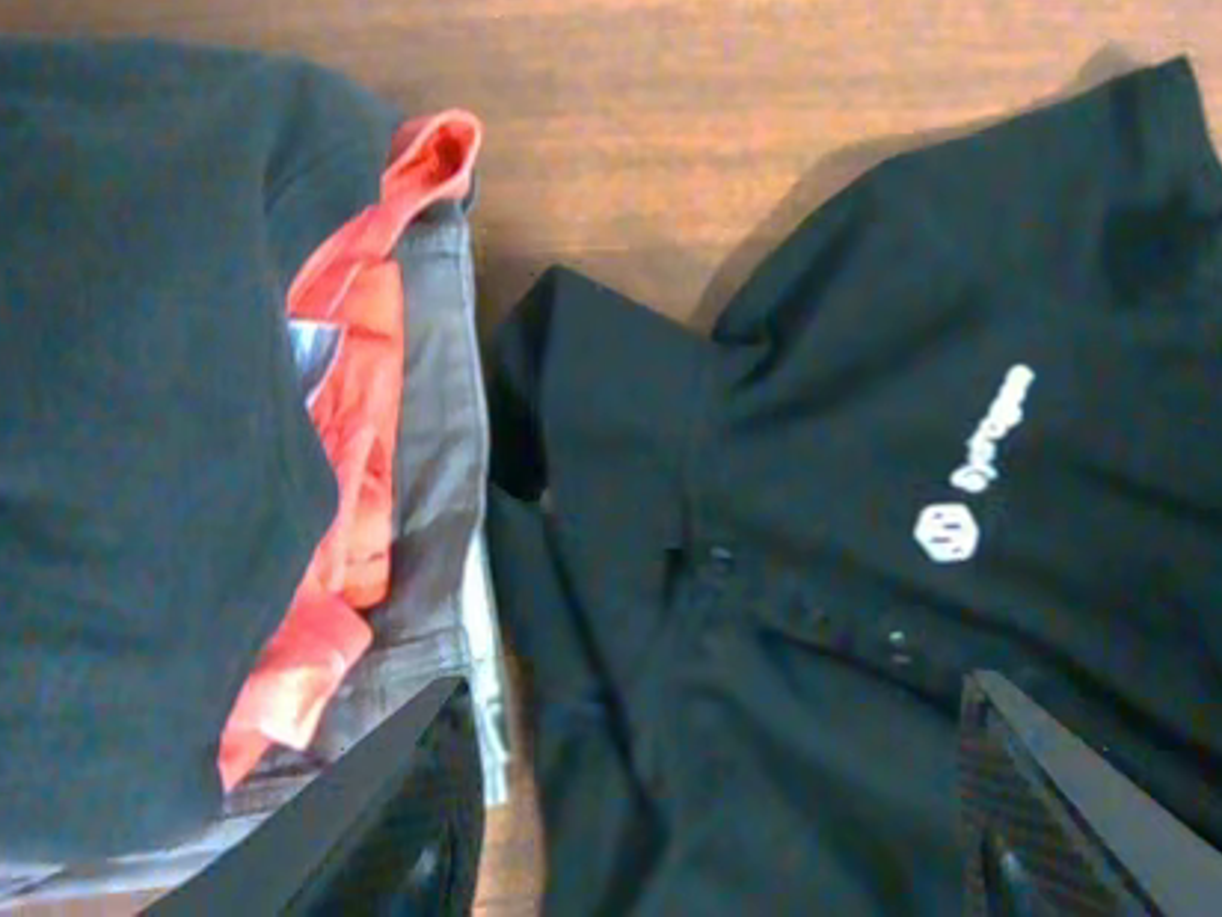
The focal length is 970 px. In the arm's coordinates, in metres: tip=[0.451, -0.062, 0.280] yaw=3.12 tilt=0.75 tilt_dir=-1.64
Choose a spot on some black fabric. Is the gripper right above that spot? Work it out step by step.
Black fabric: pixel (60, 203)
Spot straight below the gripper: (684, 686)
Offset right in the image: about -0.198 m
Offset up in the image: about 0.141 m
Image right, in the arm's axes = (cos(yaw), sin(yaw)) = (cos(3.12), sin(3.12)) = (-1.000, 0.022)
Image up, in the arm's axes = (-sin(yaw), cos(yaw)) = (-0.022, -1.000)
Move = offset right * image right + offset up * image up = -0.198 * (-1.000, 0.022) + 0.141 * (-0.022, -1.000) = (0.195, -0.145) m
Goal = tip + move = (0.451, -0.062) + (0.195, -0.145) = (0.646, -0.207) m
Distance to move = sqrt(0.195^2 + (-0.145)^2) = 0.243 m
Lined up (within 0.02 m)? 0.243 >= 0.02, so no
